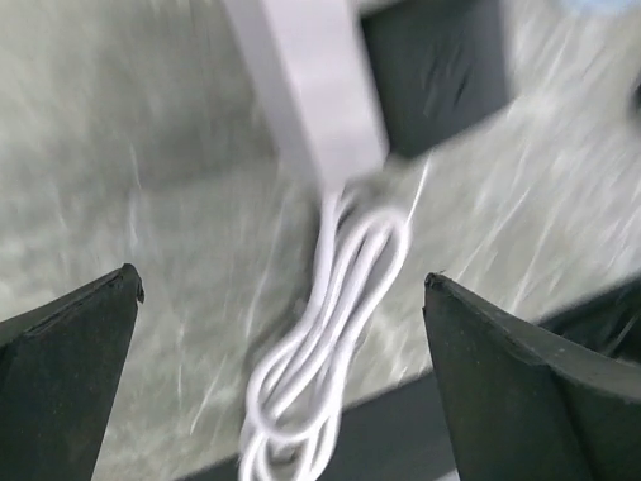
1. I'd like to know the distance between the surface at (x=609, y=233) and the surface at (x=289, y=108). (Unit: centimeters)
31.9 centimetres
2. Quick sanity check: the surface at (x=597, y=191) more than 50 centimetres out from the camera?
no
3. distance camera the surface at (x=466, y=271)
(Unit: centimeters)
33.1 centimetres
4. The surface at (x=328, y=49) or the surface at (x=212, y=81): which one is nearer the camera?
the surface at (x=328, y=49)
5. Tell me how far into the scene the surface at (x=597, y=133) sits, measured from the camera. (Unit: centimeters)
33.8 centimetres
